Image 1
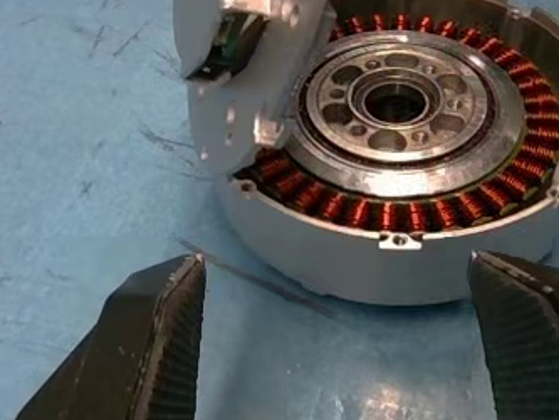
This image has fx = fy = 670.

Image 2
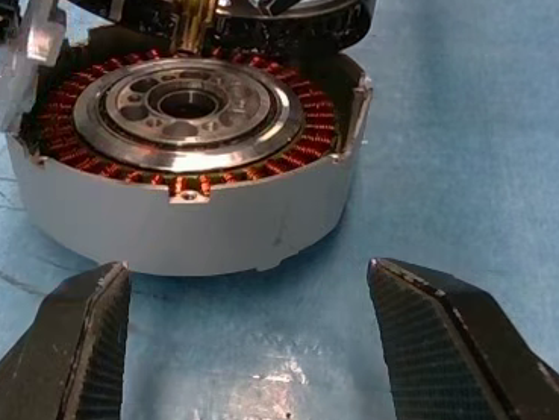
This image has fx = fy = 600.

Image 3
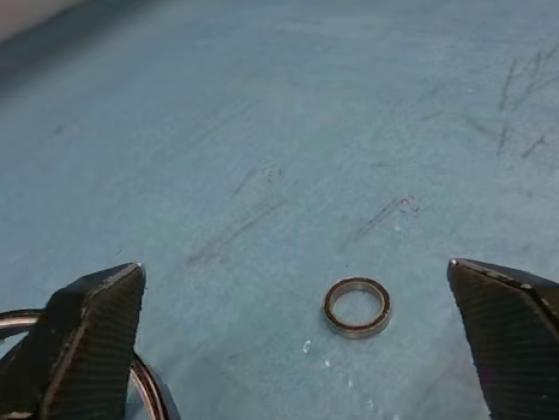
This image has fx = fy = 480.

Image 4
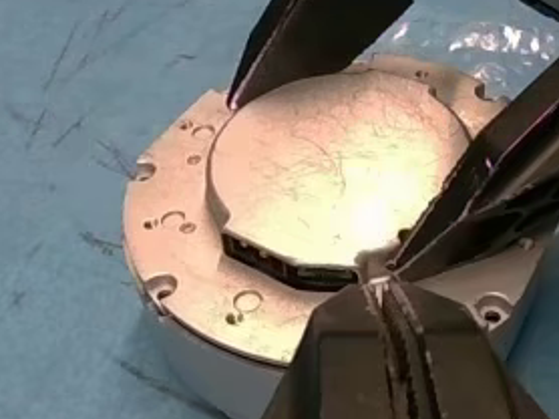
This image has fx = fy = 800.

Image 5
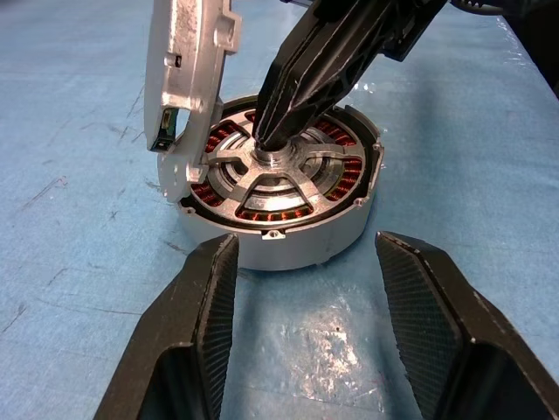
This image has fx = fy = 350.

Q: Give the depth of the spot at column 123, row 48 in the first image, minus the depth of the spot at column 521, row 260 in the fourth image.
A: 3.0in.
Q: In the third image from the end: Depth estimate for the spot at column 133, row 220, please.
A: ~7.7in.
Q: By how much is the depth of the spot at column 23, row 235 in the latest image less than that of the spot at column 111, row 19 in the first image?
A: 2.9in.
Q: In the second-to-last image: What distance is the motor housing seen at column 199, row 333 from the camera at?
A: ~5.9in.
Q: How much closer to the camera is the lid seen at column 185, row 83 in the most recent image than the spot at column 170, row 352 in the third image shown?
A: 1.8in.
